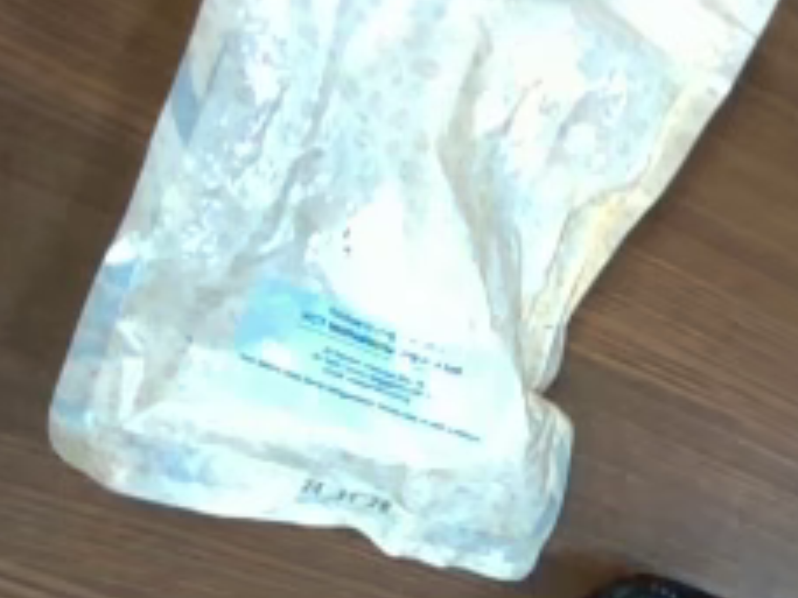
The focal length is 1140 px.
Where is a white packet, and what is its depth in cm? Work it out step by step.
Pixel: (488, 1)
Edges: (171, 91), (612, 253)
Size in the image = sqrt((612 - 171)^2 + (253 - 91)^2) = 470 px
True size ≈ 13.4 cm
Depth = focal length * true size / size in the image = 1140 * 13.4 / 470 = 32.5 cm
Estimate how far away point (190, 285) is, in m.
0.305
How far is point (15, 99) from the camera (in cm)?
30.4
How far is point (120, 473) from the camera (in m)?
0.307
